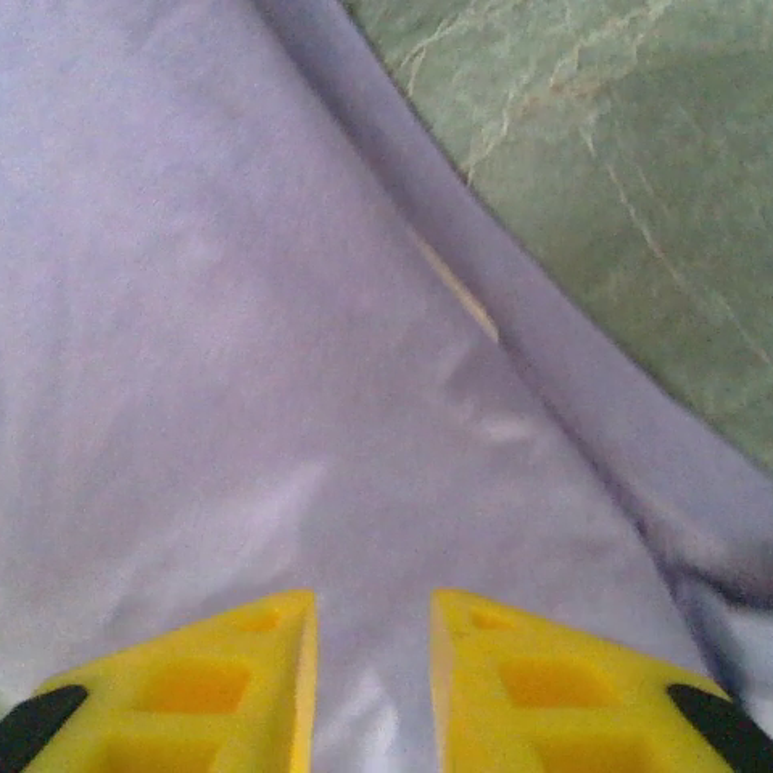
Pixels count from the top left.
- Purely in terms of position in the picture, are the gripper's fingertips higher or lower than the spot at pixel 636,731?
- Higher
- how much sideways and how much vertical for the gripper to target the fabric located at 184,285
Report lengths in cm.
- 4.4 centimetres to the left; 2.8 centimetres up
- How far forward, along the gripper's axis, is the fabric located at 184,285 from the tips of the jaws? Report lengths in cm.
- About 7.3 centimetres
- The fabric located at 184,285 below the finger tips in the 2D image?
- No
